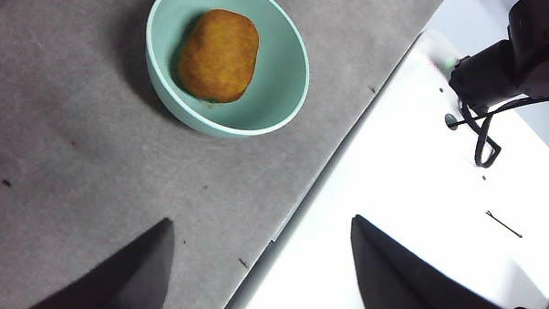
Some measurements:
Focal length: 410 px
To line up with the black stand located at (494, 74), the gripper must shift right.
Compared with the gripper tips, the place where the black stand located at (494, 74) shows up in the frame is higher.
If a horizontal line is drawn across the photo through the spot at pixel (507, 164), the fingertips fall below it.
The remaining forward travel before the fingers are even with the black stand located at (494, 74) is 30.4 cm.
